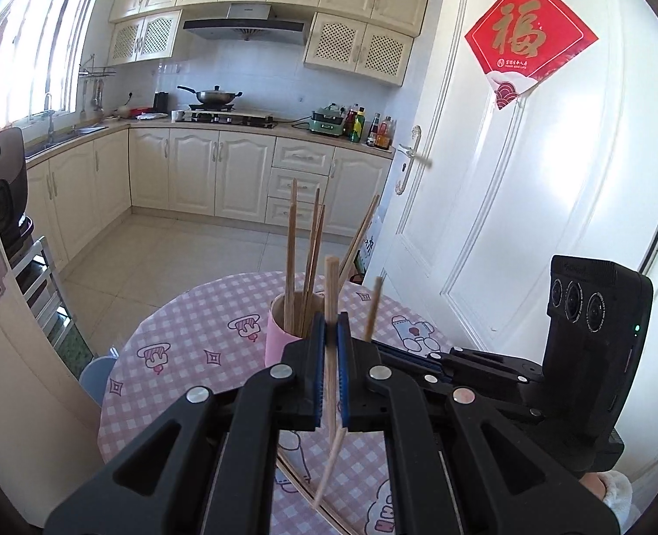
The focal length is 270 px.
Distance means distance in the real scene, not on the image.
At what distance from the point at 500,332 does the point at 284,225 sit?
174.9 centimetres

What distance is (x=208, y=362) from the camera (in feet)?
1.069

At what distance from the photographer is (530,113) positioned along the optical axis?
36.4 cm

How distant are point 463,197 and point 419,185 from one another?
220 mm

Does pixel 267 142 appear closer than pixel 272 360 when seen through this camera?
No

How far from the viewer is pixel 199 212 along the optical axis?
188.8 cm

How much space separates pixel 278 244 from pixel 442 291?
1428 millimetres

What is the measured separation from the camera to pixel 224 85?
174.7 centimetres

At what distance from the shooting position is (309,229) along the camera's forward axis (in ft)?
6.661

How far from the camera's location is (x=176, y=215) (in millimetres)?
1873

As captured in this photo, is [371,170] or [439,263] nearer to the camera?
[439,263]

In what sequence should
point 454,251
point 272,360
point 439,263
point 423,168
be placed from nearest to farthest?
1. point 272,360
2. point 454,251
3. point 439,263
4. point 423,168

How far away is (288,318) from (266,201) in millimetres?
1704

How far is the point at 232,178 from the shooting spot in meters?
1.745

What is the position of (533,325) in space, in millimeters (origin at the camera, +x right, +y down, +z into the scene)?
(376, 112, 384)

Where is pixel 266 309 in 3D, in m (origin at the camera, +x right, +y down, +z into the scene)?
(-0.102, 0.070, 0.435)

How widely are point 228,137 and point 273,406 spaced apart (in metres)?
1.872

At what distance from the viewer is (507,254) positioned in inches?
18.42

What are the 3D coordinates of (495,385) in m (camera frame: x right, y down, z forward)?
(0.098, 0.072, 0.127)

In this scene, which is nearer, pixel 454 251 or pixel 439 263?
pixel 454 251

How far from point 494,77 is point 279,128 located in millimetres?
1576

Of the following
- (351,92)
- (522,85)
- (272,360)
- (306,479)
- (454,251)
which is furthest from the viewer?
(351,92)

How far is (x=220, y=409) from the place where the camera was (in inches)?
2.64
